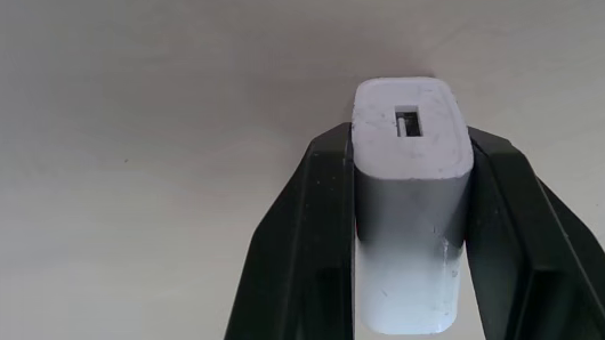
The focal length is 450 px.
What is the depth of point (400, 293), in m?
0.09
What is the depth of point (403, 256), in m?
0.09
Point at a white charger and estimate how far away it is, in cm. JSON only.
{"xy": [410, 212], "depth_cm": 8.0}
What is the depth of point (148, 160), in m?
0.12
